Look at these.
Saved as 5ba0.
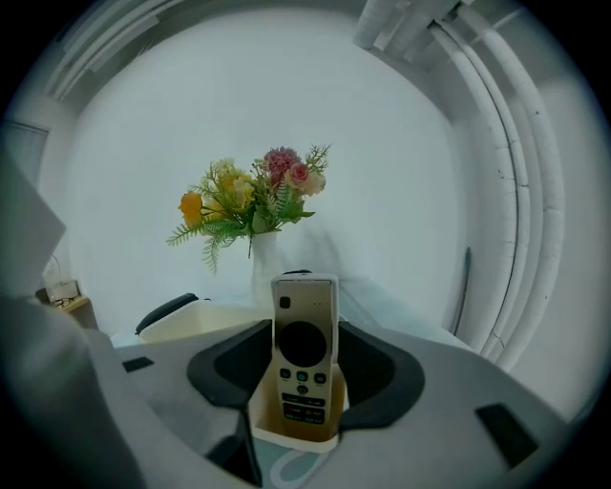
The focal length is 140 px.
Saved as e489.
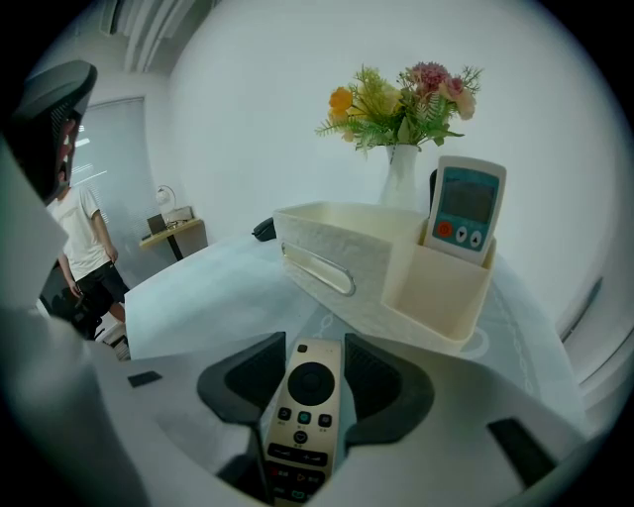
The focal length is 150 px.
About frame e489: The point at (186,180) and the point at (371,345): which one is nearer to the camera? The point at (371,345)
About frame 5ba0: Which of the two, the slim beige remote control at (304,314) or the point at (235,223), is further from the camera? The point at (235,223)
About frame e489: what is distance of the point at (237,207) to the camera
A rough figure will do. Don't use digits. Eighty-two centimetres
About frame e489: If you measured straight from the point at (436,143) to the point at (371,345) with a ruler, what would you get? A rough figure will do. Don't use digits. Thirty-three centimetres
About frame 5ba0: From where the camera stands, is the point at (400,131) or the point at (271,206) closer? The point at (271,206)
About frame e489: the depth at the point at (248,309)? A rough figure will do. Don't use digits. Eighteen centimetres
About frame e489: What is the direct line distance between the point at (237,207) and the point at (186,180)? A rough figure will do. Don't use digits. Eighty-seven centimetres
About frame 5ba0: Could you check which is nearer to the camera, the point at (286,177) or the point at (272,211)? The point at (286,177)
